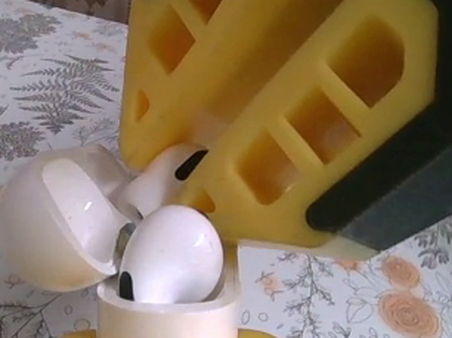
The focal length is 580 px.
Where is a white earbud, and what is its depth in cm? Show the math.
Location: (173, 257)
Edge pixels: (123, 254), (222, 254)
Size in pixels = 222 - 123 = 99 px
Real size ≈ 1.5 cm
Depth = focal length × real size / size in pixels = 580 × 1.5 / 99 = 8.8 cm
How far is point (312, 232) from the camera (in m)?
0.09
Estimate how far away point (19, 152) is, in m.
0.47
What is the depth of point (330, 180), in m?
0.08
